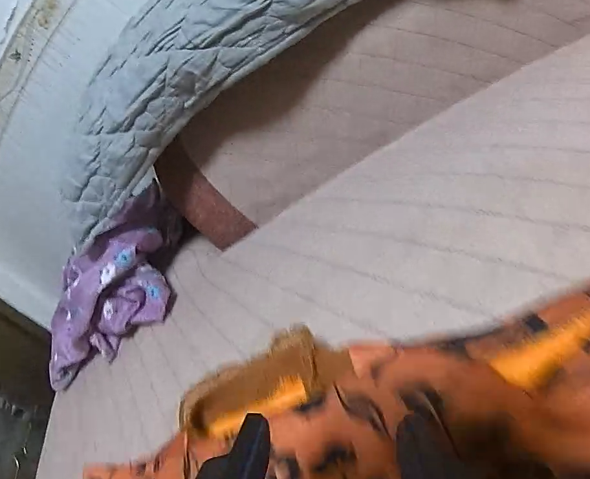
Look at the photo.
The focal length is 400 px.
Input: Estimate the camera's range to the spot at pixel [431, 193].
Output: 29.6 cm
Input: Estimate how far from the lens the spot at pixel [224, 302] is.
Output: 42.3 cm
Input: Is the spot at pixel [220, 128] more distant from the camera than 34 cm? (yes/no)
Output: yes
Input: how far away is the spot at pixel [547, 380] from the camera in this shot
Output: 12.0 cm
